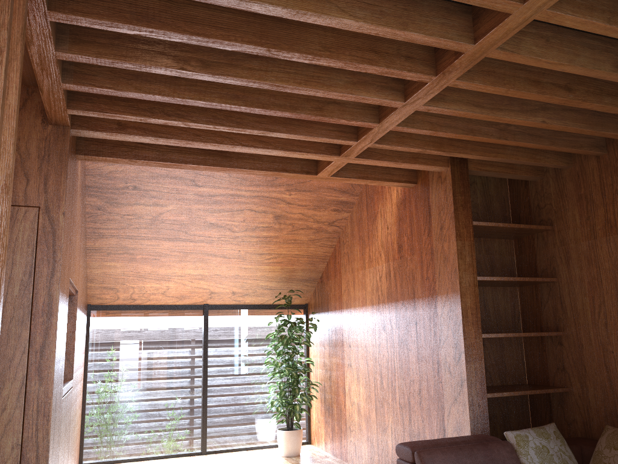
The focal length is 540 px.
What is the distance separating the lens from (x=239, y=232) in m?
5.11

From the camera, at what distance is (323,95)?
100 inches

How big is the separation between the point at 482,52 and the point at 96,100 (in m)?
1.85

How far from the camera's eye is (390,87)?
8.66ft

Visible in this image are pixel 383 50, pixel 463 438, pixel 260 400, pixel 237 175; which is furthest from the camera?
pixel 260 400

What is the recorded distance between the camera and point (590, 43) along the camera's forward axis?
2383mm

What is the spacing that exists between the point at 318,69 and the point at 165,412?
4310 mm

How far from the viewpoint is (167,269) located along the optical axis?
529 centimetres

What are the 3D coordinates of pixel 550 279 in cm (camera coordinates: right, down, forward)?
(165, 31, 380)

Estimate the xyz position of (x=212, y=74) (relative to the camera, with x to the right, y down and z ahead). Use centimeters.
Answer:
(-46, -70, 232)

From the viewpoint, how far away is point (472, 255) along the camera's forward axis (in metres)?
3.60

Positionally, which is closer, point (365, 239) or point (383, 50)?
point (383, 50)

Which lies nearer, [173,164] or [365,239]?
[173,164]

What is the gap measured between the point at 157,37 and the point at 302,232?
338 centimetres

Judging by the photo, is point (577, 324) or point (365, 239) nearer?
point (577, 324)

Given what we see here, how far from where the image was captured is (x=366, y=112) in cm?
289

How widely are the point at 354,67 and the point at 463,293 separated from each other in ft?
6.02

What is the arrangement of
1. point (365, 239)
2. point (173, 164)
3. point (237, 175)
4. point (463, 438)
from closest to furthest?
point (463, 438)
point (173, 164)
point (237, 175)
point (365, 239)

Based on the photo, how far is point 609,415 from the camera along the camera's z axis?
3.39 meters

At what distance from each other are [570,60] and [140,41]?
6.02ft

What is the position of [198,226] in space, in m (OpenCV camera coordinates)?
(-1.10, -0.08, 4.93)

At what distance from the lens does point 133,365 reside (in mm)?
5525

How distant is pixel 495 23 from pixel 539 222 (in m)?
2.34
